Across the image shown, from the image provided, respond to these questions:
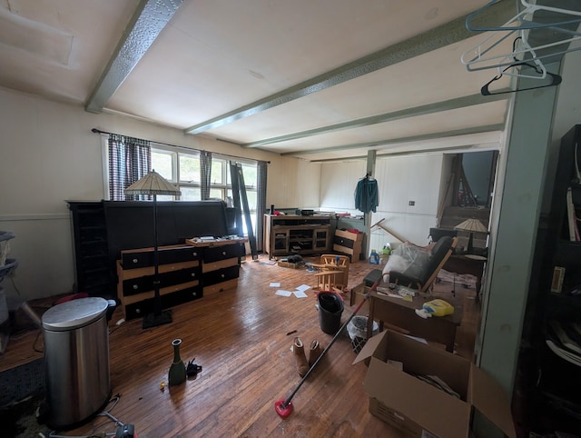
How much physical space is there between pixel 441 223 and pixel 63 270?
6.74 m

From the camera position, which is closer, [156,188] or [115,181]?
[156,188]

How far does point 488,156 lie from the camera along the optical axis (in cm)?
488

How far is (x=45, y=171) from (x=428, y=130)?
5.26m

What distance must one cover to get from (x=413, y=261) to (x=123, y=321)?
332 cm

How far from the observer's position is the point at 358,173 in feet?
19.8

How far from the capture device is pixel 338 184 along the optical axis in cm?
647

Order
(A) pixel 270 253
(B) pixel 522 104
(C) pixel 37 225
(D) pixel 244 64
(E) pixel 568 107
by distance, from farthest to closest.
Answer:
(A) pixel 270 253
(C) pixel 37 225
(D) pixel 244 64
(E) pixel 568 107
(B) pixel 522 104

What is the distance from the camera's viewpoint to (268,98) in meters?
2.51

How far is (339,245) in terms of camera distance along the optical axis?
5.39m

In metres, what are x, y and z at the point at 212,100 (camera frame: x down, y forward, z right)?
(-1.38, 2.61, -0.90)

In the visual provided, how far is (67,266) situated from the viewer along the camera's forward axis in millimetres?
2957

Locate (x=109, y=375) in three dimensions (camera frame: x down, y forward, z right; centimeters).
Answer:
(109, 156, -126)

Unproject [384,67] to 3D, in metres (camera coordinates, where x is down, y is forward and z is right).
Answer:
(-1.23, 1.83, 0.76)

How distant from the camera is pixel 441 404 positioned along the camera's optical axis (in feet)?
3.73

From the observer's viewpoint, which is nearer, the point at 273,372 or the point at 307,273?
the point at 273,372

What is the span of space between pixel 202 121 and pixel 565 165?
12.2 feet

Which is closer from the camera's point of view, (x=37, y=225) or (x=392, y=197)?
(x=37, y=225)

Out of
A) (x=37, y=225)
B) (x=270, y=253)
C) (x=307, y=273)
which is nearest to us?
(x=37, y=225)

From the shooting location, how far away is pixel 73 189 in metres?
2.93

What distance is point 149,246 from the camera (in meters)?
2.97

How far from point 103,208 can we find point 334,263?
3.15m

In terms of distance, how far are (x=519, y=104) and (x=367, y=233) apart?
164 inches
